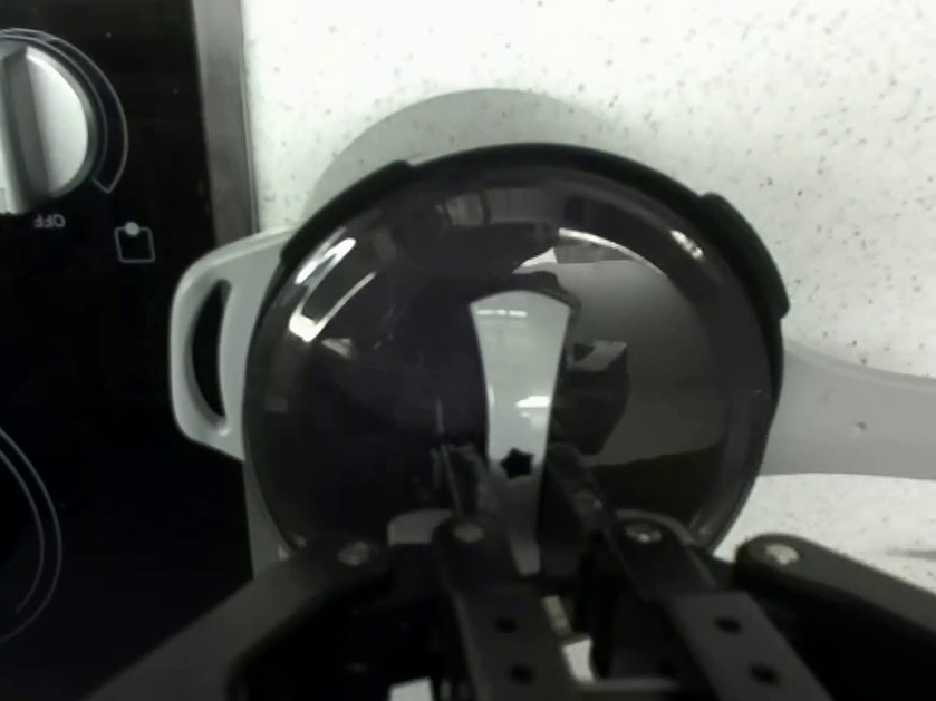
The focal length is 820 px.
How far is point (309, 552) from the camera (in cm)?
12.1
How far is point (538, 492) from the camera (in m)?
0.161
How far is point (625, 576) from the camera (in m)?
0.115
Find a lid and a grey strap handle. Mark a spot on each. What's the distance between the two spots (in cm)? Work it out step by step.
Lid: at (511, 312), depth ≈ 15.7 cm
Grey strap handle: at (239, 265), depth ≈ 17.2 cm
Gap across the image ≈ 5.6 cm
Depth gap = 17.2 - 15.7 = 1.5 cm
Distance = √(gap across the image² + depth gap²) = √(5.6² + 1.5²) = 5.8 cm
